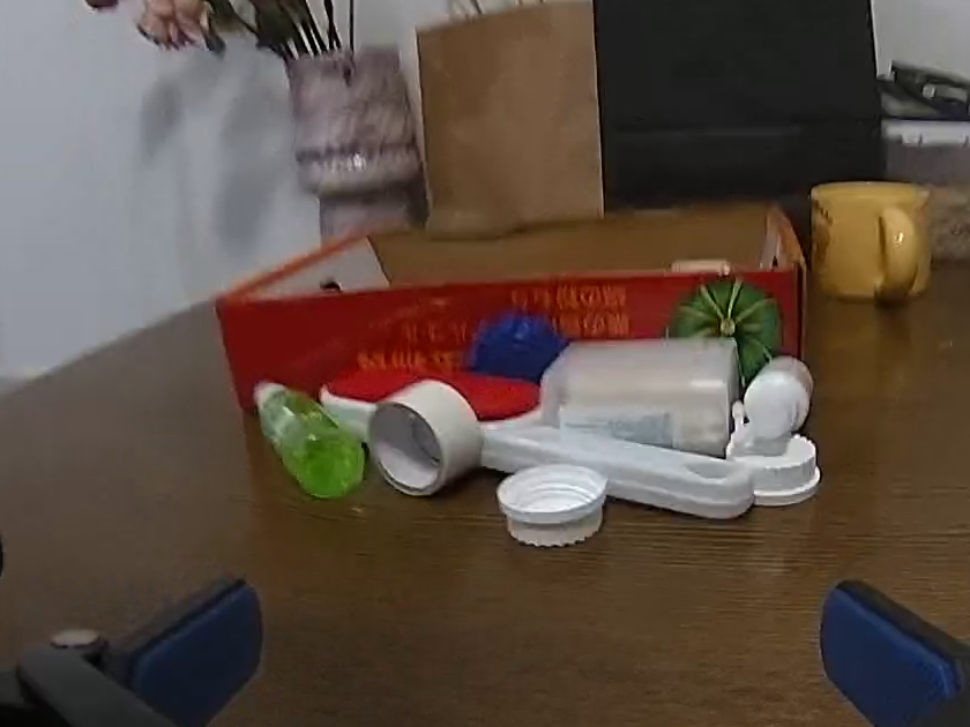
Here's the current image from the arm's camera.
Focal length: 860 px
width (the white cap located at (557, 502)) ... 1.5 inches.
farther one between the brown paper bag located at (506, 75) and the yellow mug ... The brown paper bag.
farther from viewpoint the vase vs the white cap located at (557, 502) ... The vase.
